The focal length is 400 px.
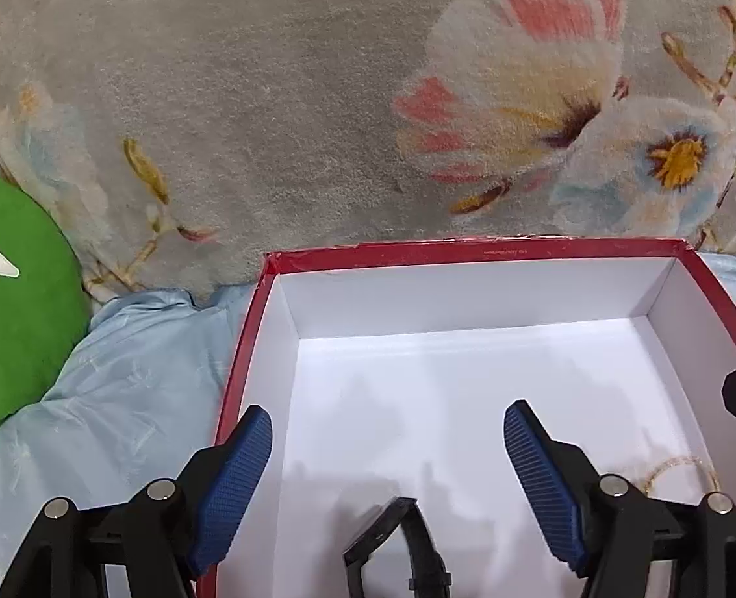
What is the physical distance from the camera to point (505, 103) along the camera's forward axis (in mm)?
253

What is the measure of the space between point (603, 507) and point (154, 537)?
0.090m

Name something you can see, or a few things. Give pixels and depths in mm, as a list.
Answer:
- black watch [402, 571]: 189 mm
- red box [477, 254]: 263 mm
- grey flowered blanket [386, 74]: 245 mm

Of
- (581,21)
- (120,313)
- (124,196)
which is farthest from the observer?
(120,313)

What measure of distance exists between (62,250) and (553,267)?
1.630 feet

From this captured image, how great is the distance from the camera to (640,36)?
196mm

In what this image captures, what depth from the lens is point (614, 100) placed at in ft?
0.795

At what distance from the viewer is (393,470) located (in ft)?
0.786

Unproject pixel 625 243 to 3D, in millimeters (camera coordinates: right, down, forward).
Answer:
(191, -42, 252)

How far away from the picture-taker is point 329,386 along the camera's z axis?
29.2 centimetres

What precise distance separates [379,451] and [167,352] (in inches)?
8.31

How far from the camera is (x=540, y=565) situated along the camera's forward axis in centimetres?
18.1

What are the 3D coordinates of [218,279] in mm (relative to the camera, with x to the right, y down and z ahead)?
(-155, -20, 395)

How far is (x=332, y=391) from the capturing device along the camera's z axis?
0.943ft

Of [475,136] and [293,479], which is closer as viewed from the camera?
[293,479]

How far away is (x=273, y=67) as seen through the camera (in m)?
0.240

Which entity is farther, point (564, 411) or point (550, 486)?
point (564, 411)

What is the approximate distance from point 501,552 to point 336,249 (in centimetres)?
21.9
